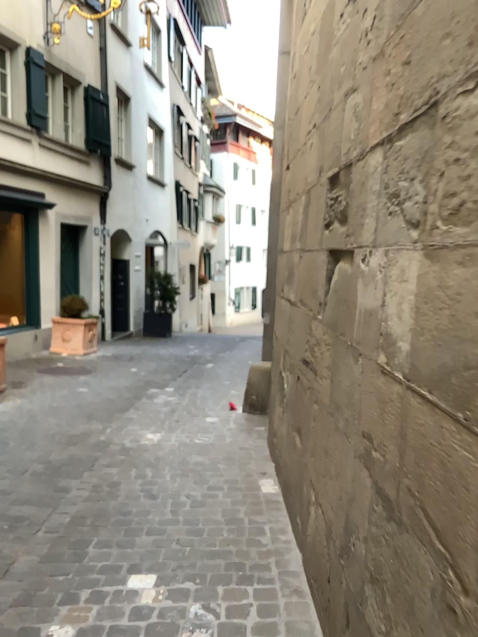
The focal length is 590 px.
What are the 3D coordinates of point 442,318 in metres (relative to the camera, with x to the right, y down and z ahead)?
(0.38, 0.00, 1.10)

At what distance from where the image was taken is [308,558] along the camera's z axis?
228 cm

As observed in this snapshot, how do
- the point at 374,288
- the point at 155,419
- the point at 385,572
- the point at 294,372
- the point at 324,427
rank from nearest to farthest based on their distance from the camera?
the point at 385,572 < the point at 374,288 < the point at 324,427 < the point at 294,372 < the point at 155,419

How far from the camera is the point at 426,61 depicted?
132 centimetres

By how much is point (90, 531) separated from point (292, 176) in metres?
2.34

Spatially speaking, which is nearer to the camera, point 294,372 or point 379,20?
point 379,20

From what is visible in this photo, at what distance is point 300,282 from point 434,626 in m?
2.25

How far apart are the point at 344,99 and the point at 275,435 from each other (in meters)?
2.12

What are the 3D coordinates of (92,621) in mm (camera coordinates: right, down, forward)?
(-525, 1089, 2121)

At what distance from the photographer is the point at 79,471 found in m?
3.64

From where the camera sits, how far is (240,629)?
6.77 feet

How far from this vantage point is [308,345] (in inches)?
108

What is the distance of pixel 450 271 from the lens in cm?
107

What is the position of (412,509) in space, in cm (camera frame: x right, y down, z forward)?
(36, 40, 122)

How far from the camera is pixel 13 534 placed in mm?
2813

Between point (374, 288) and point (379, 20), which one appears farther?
point (379, 20)

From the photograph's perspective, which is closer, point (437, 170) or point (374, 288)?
point (437, 170)

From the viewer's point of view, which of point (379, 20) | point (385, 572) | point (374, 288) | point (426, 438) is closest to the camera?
point (426, 438)

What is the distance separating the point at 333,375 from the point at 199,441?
241 centimetres

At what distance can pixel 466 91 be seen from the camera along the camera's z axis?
106 cm

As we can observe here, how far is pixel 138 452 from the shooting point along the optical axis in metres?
4.05

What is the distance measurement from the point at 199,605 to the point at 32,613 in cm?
61

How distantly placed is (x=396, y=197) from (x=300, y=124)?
2.10 m
